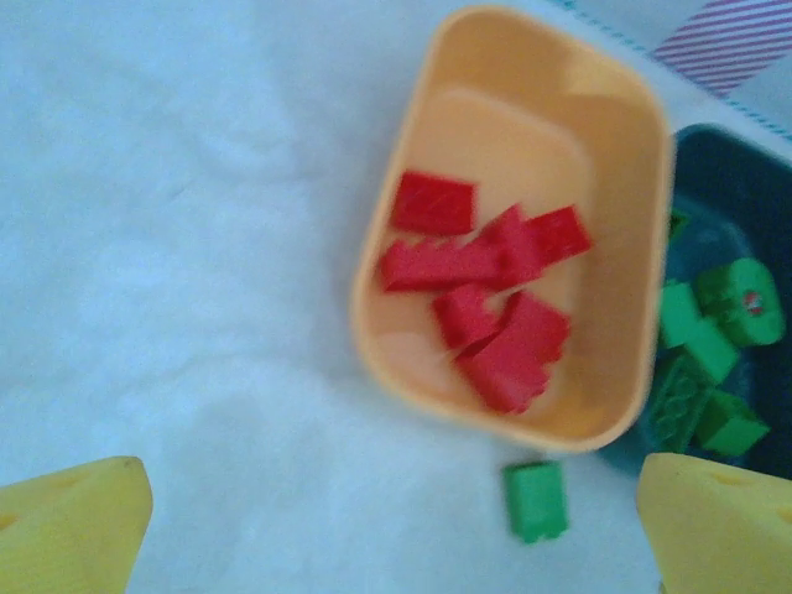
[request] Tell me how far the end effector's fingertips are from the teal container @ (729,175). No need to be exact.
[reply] Around 0.38 m, I'd say.
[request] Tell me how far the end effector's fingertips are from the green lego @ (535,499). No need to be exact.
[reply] Around 0.22 m, I'd say.
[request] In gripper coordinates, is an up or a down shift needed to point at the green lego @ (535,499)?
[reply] Go down.
